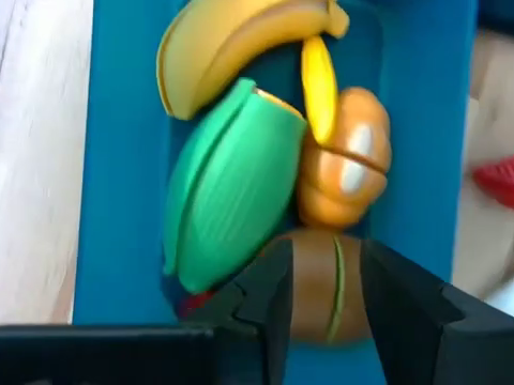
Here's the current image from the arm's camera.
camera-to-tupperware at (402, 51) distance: 17 cm.
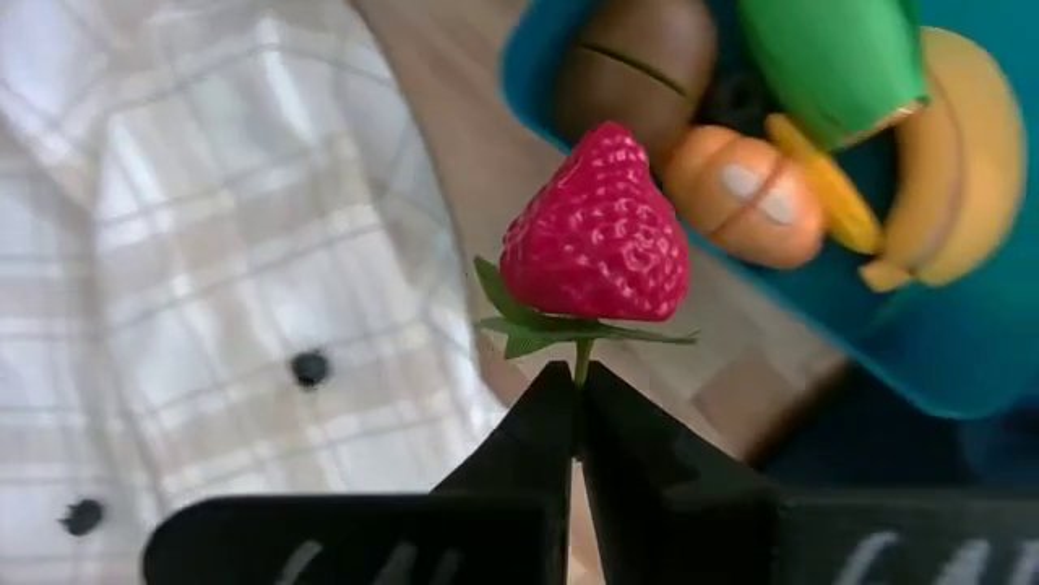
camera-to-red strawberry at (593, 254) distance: 8 cm.
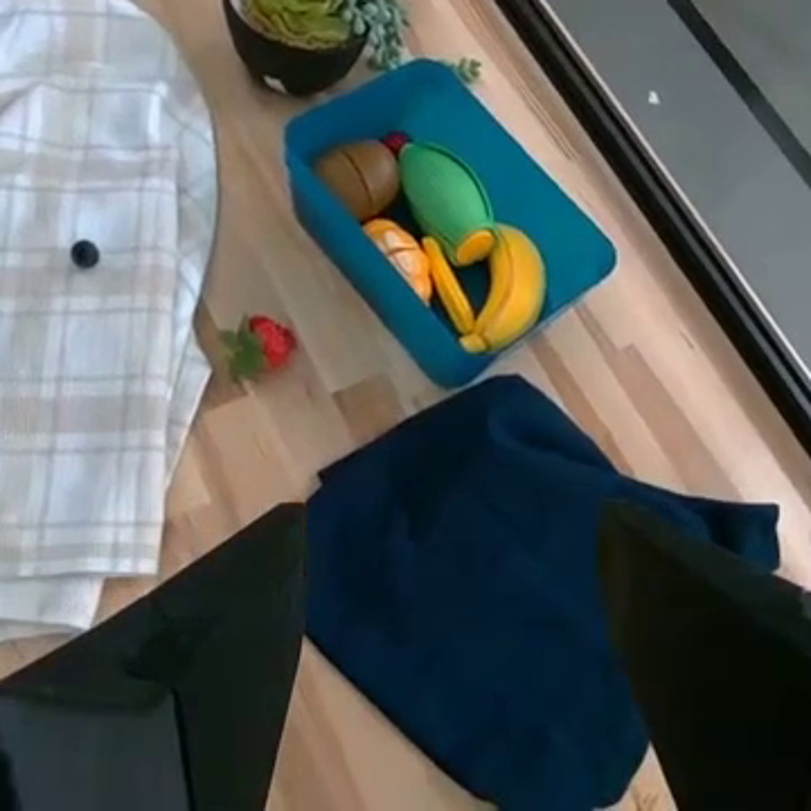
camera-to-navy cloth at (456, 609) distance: 40 cm.
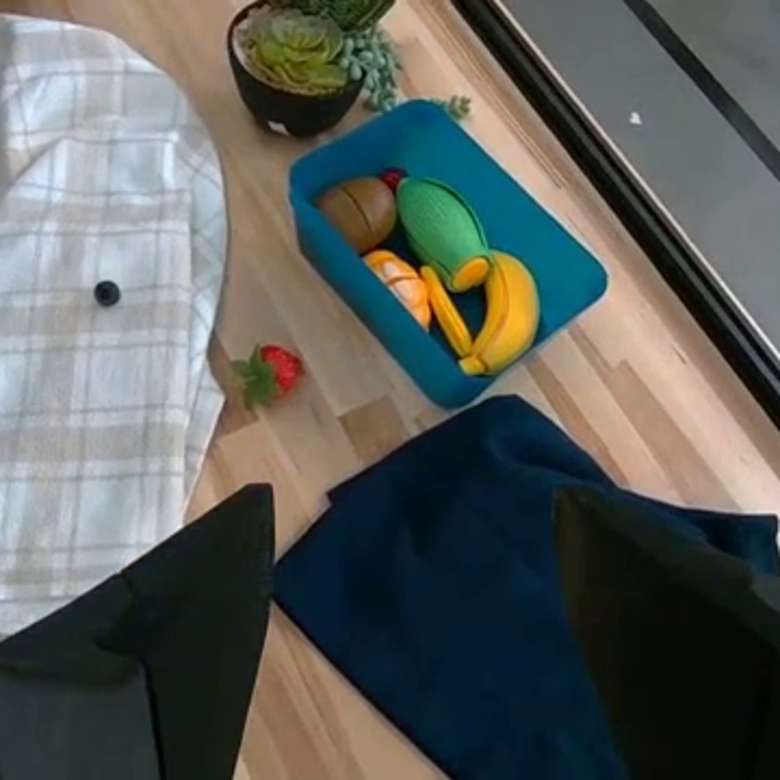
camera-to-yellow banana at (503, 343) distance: 45 cm.
